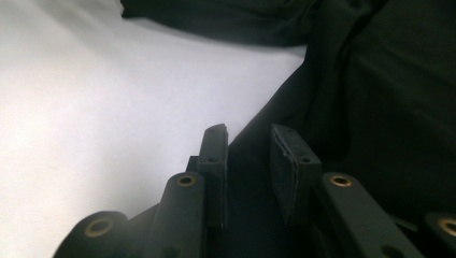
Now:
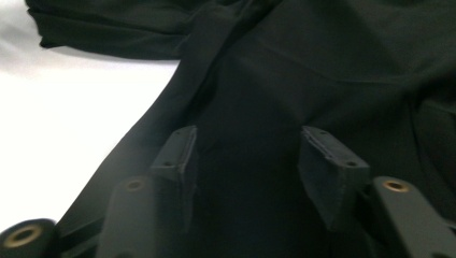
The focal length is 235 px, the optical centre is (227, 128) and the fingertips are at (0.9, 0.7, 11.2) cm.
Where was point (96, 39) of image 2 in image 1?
[182, 16]
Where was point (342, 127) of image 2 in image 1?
out of view
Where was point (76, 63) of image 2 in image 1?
[158, 40]
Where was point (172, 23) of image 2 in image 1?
[272, 5]
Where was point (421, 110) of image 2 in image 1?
out of view
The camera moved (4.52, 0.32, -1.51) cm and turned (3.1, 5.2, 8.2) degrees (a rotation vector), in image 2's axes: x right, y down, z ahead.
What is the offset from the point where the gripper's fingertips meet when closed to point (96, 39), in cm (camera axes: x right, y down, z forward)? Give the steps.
Match in image 1: (182, 16)
Lens distortion: small
Without the rotation = (182, 16) rotated by (-3.1, -5.2, -8.2) degrees = (146, 38)
Shift in x = 146 − 96 = 50 px
Pixels from centre = 146 − 227 = -81 px
Depth = (focal length × move right − pixels from centre × move ahead) / shift = (235 × 4.52 − (-81) × (-1.51)) / 50 = (1062.2 − 122.31) / 50 = 939.89 / 50 = 18.8 cm
Right of the camera = (x − centre x) × depth / focal length = (96 − 227) × 18.8 / 235 = -10.5 cm
Down from the camera = (y − centre y) × depth / focal length = (39 − 128) × 18.8 / 235 = -7.1 cm
From the fingertips = (right, down, depth) − fingertips = (-10.5, -7.1, 18.8) − (0.9, 0.7, 11.2) = (-11.4, -7.8, 7.6) cm
If I closed now, would that point be between the fingertips? no
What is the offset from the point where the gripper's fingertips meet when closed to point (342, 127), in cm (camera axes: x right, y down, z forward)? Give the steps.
Match in image 1: out of view, so can't triangulate
Estimated depth ≈ 13.0 cm
Right of the camera = (x − centre x) × depth / focal length = (342 − 227) × 13.0 / 235 = 6.4 cm
Down from the camera = (y − centre y) × depth / focal length = (127 − 128) × 13.0 / 235 = -0.1 cm
From the fingertips = (right, down, depth) − fingertips = (6.4, -0.1, 13.0) − (0.9, 0.7, 11.2) = (5.5, -0.8, 1.8) cm
If I closed now, would that point be between the fingertips? no
